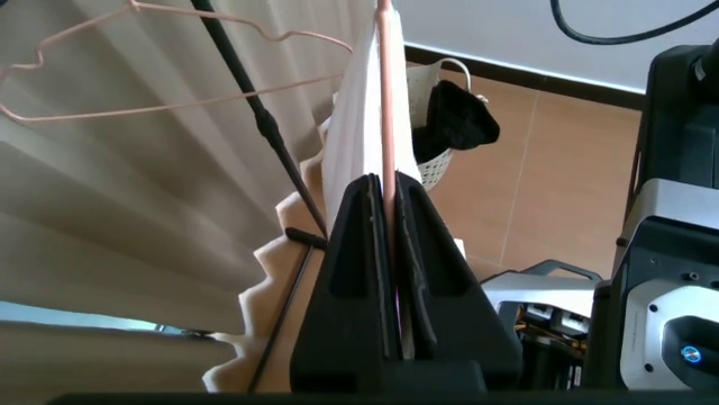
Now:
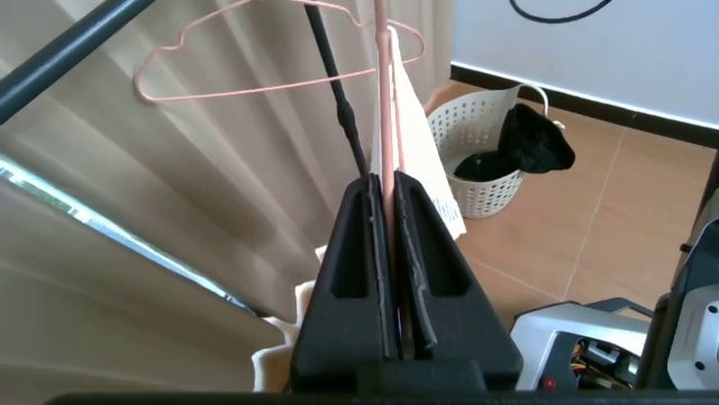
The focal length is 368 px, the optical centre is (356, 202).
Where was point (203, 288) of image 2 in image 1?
[124, 331]
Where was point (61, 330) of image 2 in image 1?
out of view
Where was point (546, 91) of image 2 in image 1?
[466, 64]
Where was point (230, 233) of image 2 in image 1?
[152, 263]
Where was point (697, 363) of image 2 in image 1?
[646, 366]
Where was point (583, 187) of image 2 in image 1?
[507, 153]
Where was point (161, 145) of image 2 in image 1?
[37, 188]
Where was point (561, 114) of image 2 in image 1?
[480, 84]
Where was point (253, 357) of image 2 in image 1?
[204, 377]
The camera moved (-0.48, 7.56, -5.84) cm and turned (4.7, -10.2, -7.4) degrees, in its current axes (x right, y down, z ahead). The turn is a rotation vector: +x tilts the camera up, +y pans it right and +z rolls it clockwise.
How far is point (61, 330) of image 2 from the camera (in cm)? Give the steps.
In image 1: out of view, so can't triangulate
Depth by eye ≈ 60.6 cm
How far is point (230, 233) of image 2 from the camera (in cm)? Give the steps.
In image 1: (152, 263)
Lens distortion: small
With the camera's turn undone = (152, 263) rotated by (-4.7, 10.2, 7.4) degrees = (221, 267)
Parallax in y = 267 - 233 = 34 px
Pixels from centre = 267 - 202 = 65 px
Depth = (focal length × move down - pixels from centre × move ahead) / parallax = (368 × 7.56 - 65 × (-5.84)) / 34 = (2782.08 - (-379.6)) / 34 = 3161.68 / 34 = 93.0 cm
